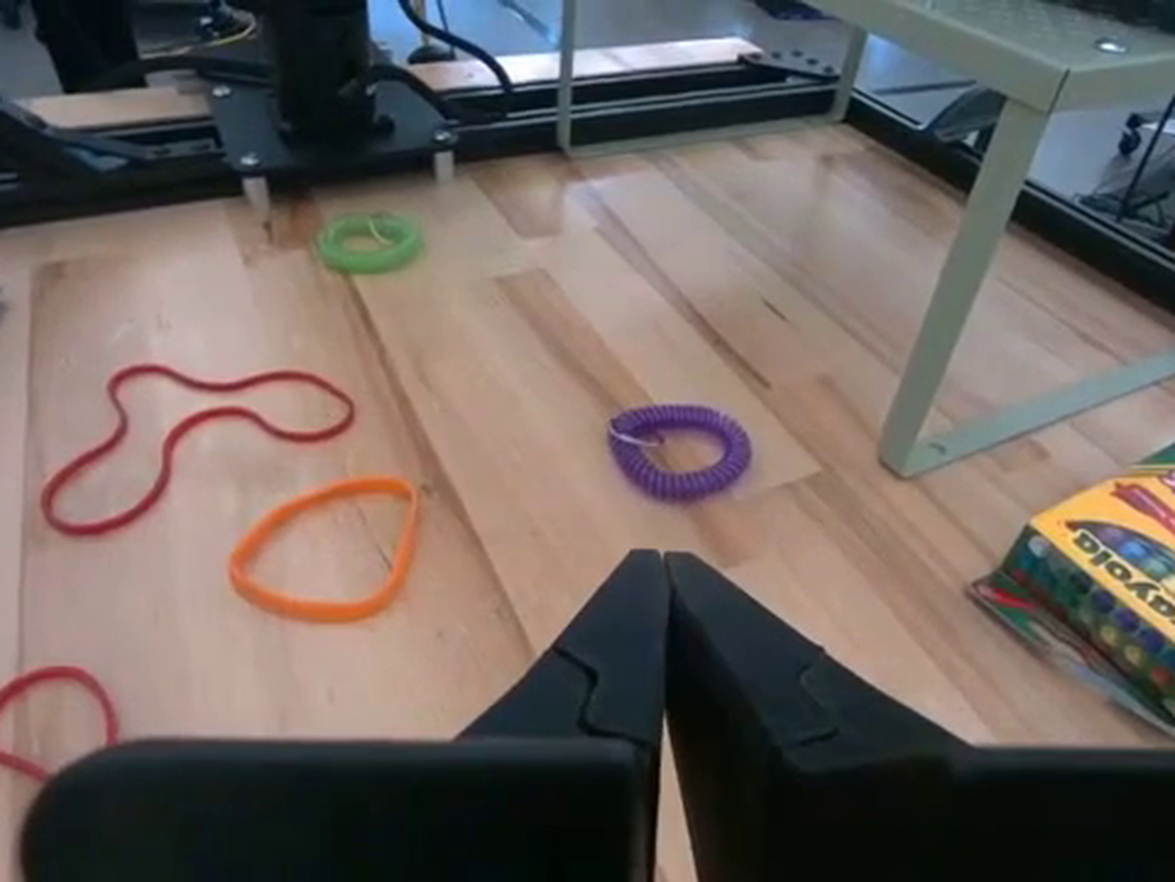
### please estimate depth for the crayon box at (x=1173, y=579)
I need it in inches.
9.7

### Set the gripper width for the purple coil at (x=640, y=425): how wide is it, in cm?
5.4

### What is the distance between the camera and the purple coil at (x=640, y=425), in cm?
31.6

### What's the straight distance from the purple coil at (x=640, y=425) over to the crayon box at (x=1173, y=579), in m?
0.185

